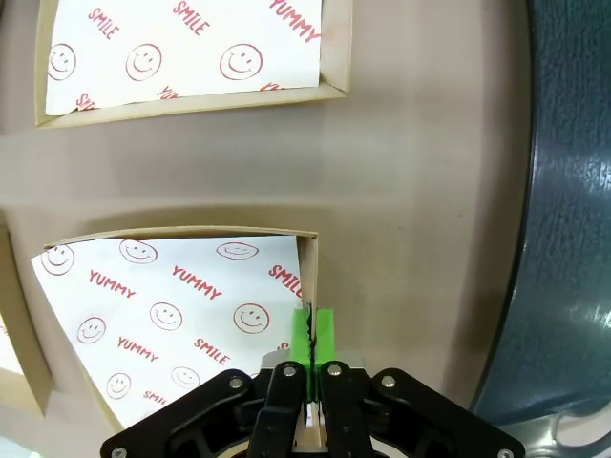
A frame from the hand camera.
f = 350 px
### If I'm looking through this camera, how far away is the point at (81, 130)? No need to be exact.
Close to 0.14 metres.

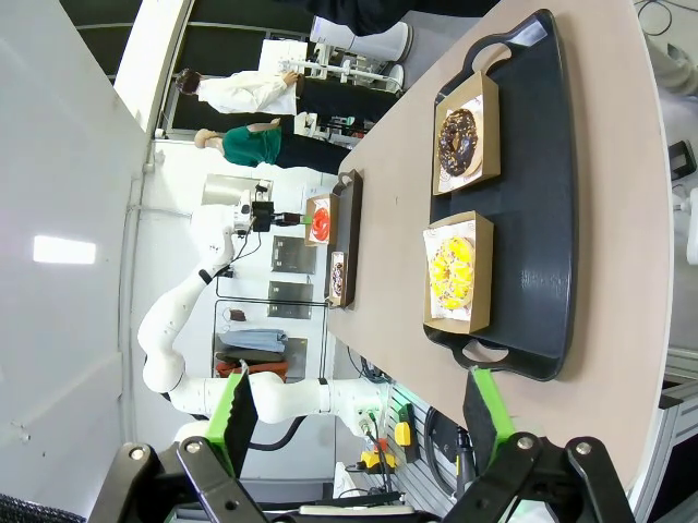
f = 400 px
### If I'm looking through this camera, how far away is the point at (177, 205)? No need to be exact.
Close to 4.23 metres.

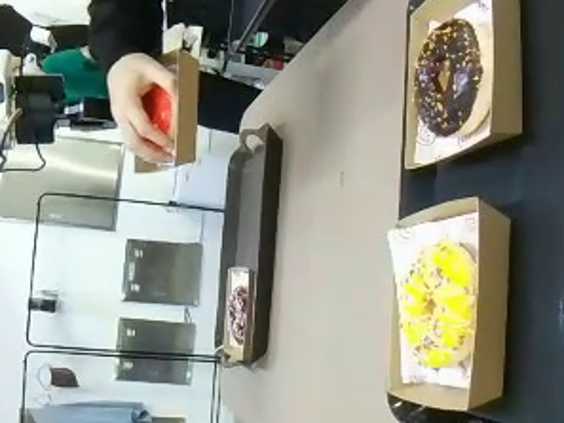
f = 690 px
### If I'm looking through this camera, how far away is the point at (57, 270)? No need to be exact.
Close to 4.32 metres.

